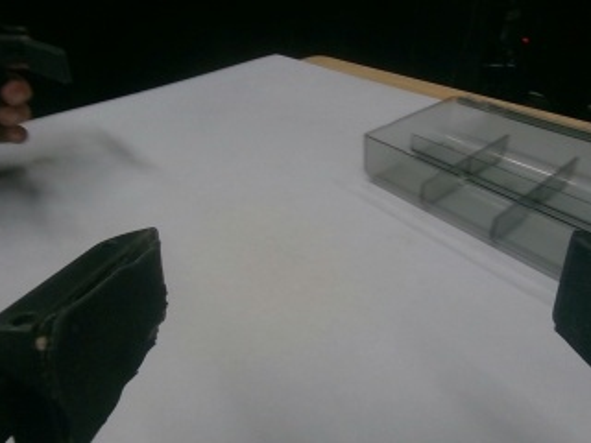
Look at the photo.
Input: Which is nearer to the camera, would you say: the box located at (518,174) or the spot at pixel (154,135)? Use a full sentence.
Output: Between the box located at (518,174) and the spot at pixel (154,135), the one that comes first in depth is the box located at (518,174).
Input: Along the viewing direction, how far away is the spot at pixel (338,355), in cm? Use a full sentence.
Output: The spot at pixel (338,355) is at a depth of 21.2 centimeters.
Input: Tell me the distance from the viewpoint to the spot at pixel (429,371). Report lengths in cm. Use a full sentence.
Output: The range from the camera to the spot at pixel (429,371) is 19.9 centimeters.
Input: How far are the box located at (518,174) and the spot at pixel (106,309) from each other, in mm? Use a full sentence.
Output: Measured point to point, the box located at (518,174) and the spot at pixel (106,309) are 351 millimeters apart.
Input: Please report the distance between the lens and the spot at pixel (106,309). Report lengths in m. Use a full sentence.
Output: The estimated depth of the spot at pixel (106,309) from the camera is 0.064 meters.
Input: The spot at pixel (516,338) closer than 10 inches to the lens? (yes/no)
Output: yes
